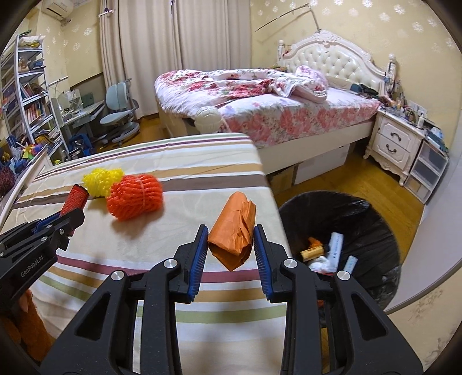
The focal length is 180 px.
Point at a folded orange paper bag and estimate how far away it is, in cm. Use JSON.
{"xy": [234, 230], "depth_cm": 11.3}
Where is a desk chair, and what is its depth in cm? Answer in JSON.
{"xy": [118, 112], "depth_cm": 187.5}
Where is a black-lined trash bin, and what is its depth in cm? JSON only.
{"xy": [346, 245], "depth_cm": 32.0}
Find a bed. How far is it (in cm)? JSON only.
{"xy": [260, 103], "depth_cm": 66.7}
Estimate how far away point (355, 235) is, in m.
0.308
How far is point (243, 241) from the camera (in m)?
0.108
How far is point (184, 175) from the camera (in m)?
0.278
